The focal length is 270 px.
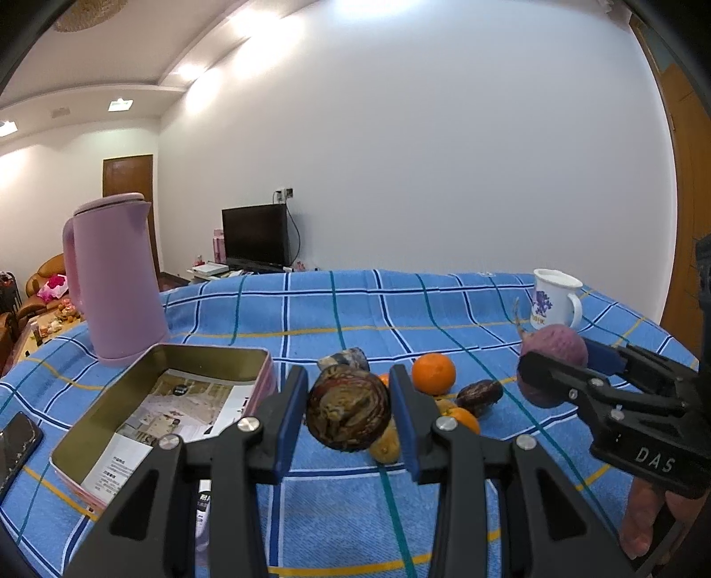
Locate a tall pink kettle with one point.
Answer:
(113,284)

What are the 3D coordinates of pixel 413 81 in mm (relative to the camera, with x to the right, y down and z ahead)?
(376, -1279, 1133)

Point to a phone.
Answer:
[17, 444]

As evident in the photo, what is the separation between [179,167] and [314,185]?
7.681 feet

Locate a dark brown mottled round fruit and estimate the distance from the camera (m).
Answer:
(347,408), 0.104 m

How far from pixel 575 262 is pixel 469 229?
0.600 meters

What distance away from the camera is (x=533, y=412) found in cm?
21.0

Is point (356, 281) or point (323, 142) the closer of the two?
point (356, 281)

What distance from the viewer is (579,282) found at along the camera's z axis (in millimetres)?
349

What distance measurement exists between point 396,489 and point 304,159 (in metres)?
1.920

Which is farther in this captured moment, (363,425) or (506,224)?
(506,224)

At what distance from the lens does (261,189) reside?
1961 millimetres

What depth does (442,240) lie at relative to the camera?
1.364 m

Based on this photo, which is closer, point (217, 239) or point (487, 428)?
point (487, 428)

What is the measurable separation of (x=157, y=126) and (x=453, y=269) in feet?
15.562

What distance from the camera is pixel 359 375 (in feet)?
0.383

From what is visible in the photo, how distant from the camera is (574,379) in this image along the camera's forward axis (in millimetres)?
91

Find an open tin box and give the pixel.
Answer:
(102, 427)

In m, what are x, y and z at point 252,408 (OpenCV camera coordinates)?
(-0.073, 0.079, 0.187)

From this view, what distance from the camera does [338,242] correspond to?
1.717 m

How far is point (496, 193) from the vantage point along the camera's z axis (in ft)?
3.712

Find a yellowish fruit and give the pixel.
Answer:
[384, 447]
